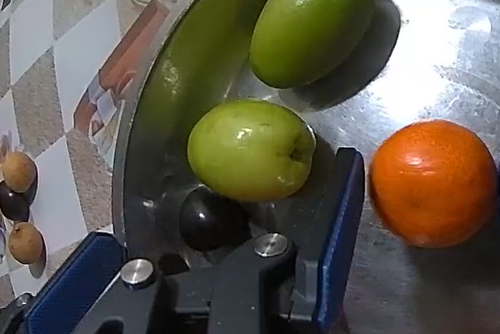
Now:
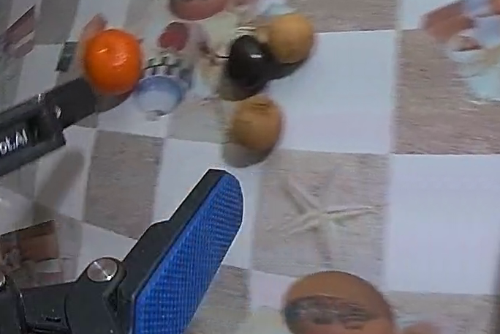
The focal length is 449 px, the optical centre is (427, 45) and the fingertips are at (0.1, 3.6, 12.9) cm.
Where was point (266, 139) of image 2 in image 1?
[33, 253]
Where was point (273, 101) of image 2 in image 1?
[27, 224]
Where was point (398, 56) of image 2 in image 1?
[69, 155]
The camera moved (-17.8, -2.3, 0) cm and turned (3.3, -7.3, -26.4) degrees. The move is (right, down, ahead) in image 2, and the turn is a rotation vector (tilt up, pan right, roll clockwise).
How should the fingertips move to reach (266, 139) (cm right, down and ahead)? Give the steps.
In image 1: (33, 253)
Lens distortion: too large to triangulate
Depth ~ 19.5 cm
Right of the camera ~ -7.4 cm
Down from the camera ~ 4.3 cm
Offset = (right, down, depth) - fingertips = (-7.4, 4.3, 19.5) - (0.1, 3.6, 12.9) = (-7.5, 0.7, 6.6) cm
Would the fingertips close on that exact spot? no
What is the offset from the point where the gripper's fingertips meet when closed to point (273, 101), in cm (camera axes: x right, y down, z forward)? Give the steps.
In image 1: (27, 224)
Lens distortion: too large to triangulate
Depth ~ 21.9 cm
Right of the camera ~ -7.9 cm
Down from the camera ~ 2.9 cm
Offset = (right, down, depth) - fingertips = (-7.9, 2.9, 21.9) - (0.1, 3.6, 12.9) = (-8.0, -0.7, 9.0) cm
Would the fingertips close on that exact spot? no
